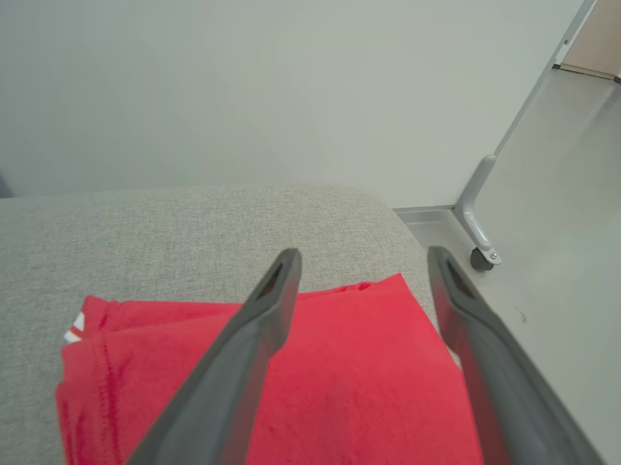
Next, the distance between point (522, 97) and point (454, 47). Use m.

0.234 m

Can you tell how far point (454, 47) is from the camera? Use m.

0.535 m

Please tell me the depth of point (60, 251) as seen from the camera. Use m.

0.242 m

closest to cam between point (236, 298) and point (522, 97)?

point (236, 298)

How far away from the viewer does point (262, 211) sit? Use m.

0.312 m

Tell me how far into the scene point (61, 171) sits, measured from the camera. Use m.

0.549 m

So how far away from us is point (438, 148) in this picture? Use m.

0.701 m

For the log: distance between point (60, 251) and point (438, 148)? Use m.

0.686 m

